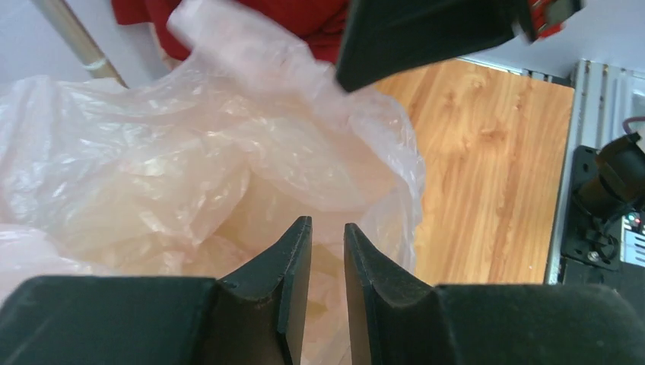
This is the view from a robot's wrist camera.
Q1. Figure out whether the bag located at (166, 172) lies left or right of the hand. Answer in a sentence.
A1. I'd say left.

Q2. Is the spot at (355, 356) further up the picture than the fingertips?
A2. No.

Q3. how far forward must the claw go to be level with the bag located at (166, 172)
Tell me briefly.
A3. Still 0.075m.

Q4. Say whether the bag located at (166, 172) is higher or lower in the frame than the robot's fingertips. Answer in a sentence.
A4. In the frame, the bag located at (166, 172) appears higher than the robot's fingertips.

